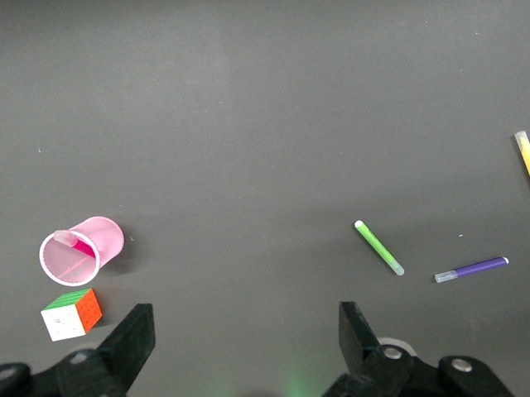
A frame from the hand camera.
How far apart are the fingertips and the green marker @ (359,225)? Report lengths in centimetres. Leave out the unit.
42.8
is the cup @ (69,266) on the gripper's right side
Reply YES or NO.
NO
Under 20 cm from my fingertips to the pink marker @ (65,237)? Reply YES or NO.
NO
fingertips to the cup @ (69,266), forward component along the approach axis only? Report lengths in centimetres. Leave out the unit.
32.1
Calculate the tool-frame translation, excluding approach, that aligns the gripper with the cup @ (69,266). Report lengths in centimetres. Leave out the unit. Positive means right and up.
(-29.6, -6.6)
